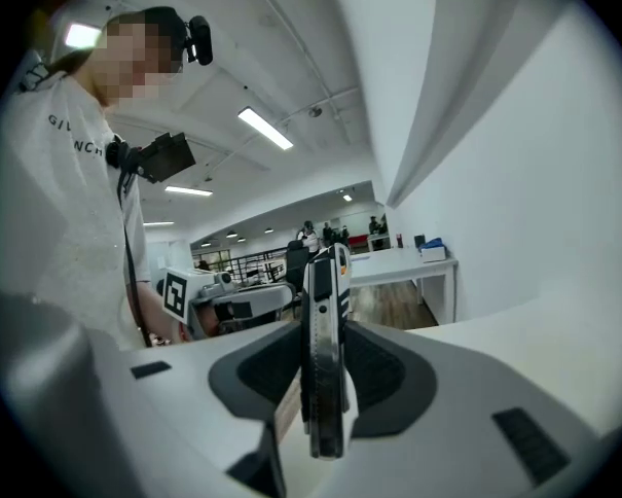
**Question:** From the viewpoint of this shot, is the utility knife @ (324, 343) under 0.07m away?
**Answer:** No

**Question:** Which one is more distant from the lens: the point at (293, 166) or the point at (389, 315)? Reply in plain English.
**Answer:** The point at (293, 166) is further.

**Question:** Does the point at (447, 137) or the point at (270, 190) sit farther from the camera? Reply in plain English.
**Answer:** That's the point at (270, 190).

